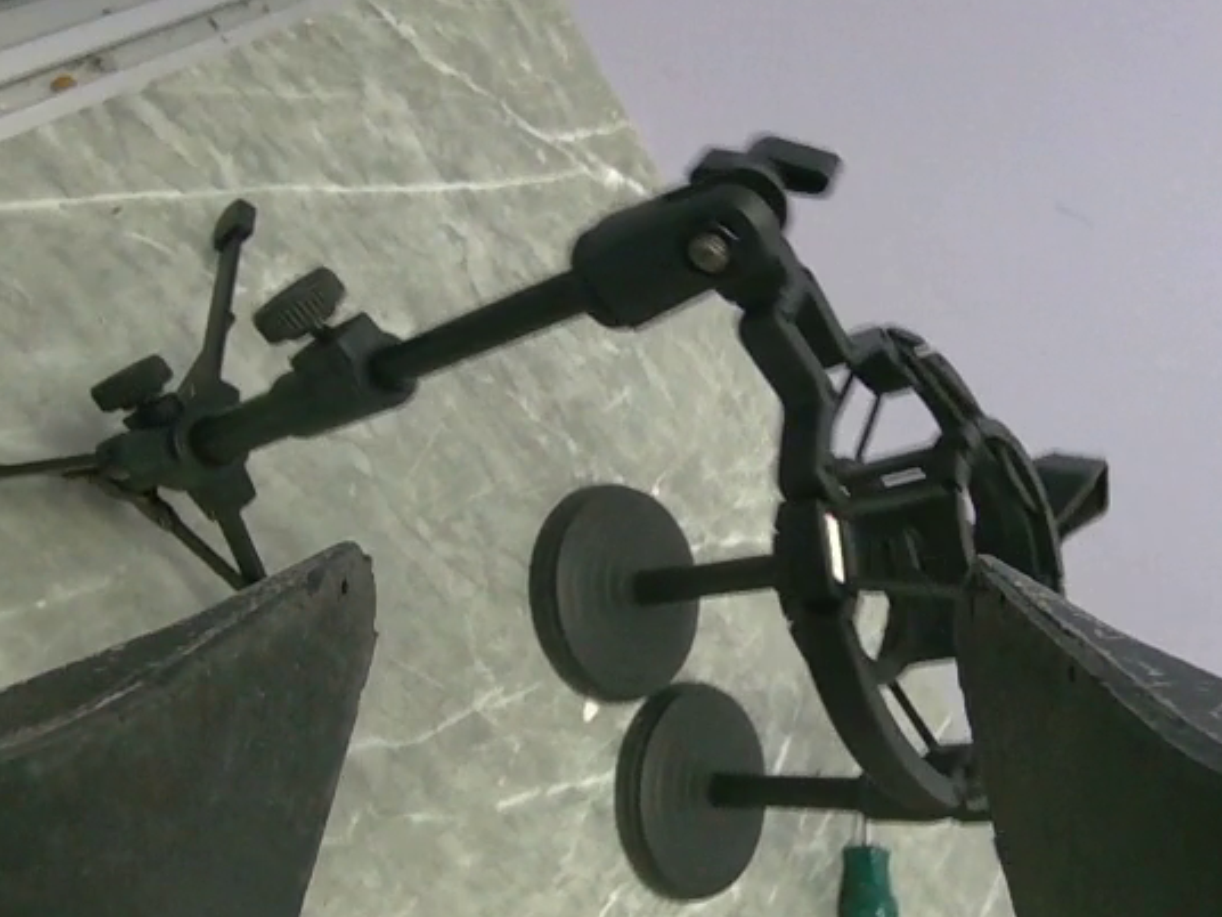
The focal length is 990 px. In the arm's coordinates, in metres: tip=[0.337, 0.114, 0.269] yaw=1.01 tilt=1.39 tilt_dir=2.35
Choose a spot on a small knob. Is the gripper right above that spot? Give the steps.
Small knob: at (299, 309)
Spot straight below the gripper: (24, 701)
Gap right in the picture ≈ -0.011 m, after correcting for the viewing angle (in raw pixels, the point is right of the landing spot)
Gap up in the picture ≈ 0.078 m
Picture right, in the arm's axes = (cos(yaw), sin(yaw)) = (cos(1.01), sin(1.01)) = (0.532, 0.847)
Picture up, in the arm's axes = (-sin(yaw), cos(yaw)) = (-0.847, 0.532)
Move = gap right × picture right + gap up × picture up = -0.011 × (0.532, 0.847) + 0.078 × (-0.847, 0.532) = (-0.072, 0.032) m
Target = tip + move = (0.337, 0.114) + (-0.072, 0.032) = (0.265, 0.146) m
Length of the move = √((-0.072)² + 0.032²) = 0.079 m
Lined up (within 0.02 m)? 0.079 ≥ 0.02, so no
